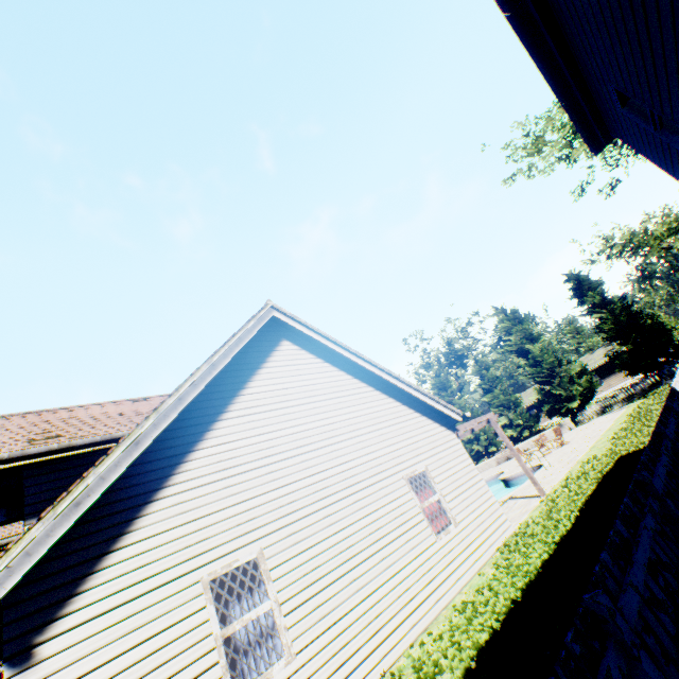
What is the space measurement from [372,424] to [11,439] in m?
7.33

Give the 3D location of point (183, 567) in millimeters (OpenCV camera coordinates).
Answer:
(-2317, 3370, 5027)

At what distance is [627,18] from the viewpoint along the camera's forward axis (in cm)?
361

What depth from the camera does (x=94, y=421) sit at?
6.94 m

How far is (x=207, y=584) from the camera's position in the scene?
5.05 meters

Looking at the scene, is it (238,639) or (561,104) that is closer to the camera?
(238,639)

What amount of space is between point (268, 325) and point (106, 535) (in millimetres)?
5602

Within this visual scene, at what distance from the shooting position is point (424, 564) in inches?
287

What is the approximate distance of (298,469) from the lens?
7043 millimetres

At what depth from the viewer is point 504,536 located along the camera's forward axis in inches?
361

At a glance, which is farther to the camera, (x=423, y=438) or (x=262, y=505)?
(x=423, y=438)

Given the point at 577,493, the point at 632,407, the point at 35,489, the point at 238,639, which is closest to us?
the point at 238,639

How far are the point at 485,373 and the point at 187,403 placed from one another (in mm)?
36572

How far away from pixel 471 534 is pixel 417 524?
1817 mm

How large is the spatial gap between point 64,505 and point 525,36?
9008 millimetres

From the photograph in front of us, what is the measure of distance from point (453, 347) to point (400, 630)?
5093 centimetres

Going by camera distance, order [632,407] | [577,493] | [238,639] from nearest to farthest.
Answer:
[238,639] → [577,493] → [632,407]

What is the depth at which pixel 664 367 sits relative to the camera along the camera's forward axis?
1124 inches

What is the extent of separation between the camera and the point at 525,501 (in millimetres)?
12391

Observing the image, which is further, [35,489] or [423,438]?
[423,438]

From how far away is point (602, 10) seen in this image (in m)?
3.84

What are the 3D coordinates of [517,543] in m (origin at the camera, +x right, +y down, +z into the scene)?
(4.37, 5.02, 8.35)

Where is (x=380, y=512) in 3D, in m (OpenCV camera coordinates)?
(0.90, 3.82, 7.48)
